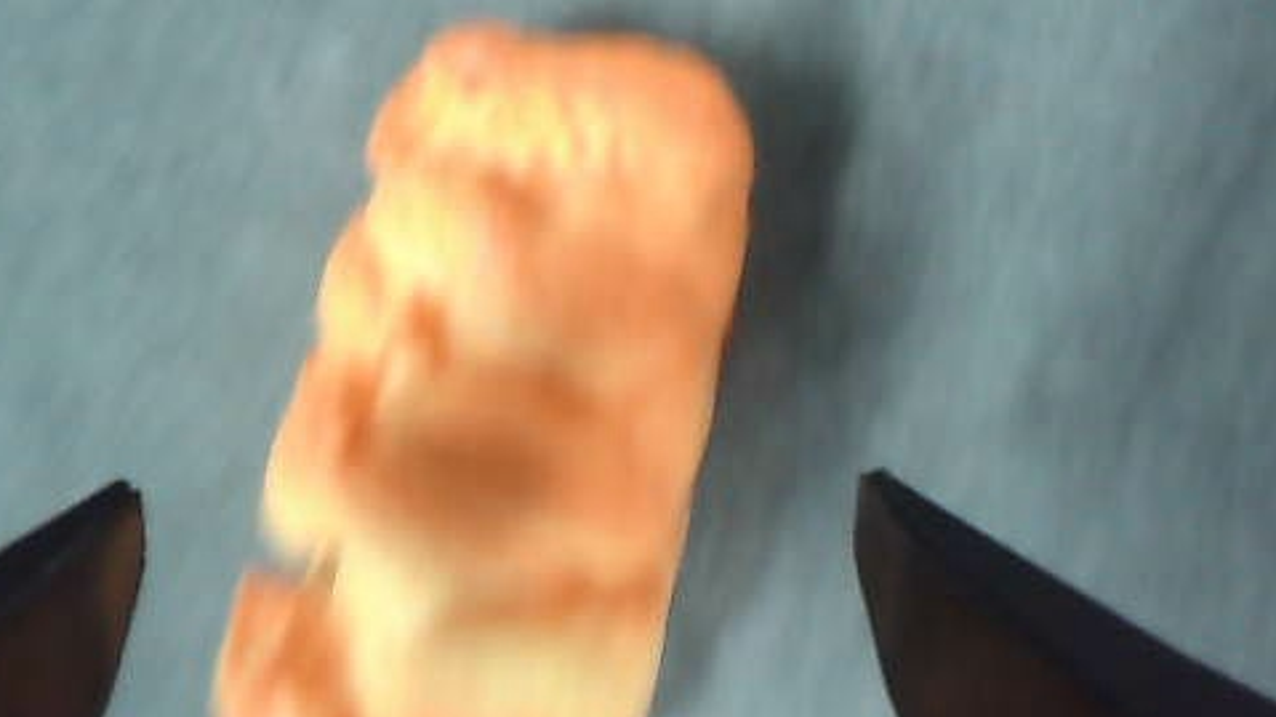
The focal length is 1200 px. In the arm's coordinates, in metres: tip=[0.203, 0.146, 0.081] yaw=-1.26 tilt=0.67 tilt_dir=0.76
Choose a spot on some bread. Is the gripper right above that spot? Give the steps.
Bread: pixel (432, 699)
Spot straight below the gripper: (567, 515)
Error right in the picture ≈ -0.017 m
Error up in the picture ≈ -0.021 m
Picture right, in the arm's axes = (cos(yaw), sin(yaw)) = (cos(-1.26), sin(-1.26)) = (0.306, -0.952)
Picture up, in the arm's axes = (-sin(yaw), cos(yaw)) = (0.952, 0.306)
Move = error right · picture right + error up · picture up = -0.017 · (0.306, -0.952) + (-0.021) · (0.952, 0.306) = (-0.025, 0.010) m
New position = tip + move = (0.203, 0.146) + (-0.025, 0.010) = (0.178, 0.156) m
Distance to move = √((-0.025)² + 0.010²) = 0.027 m
Lined up (within 0.02 m)? 0.027 ≥ 0.02, so no
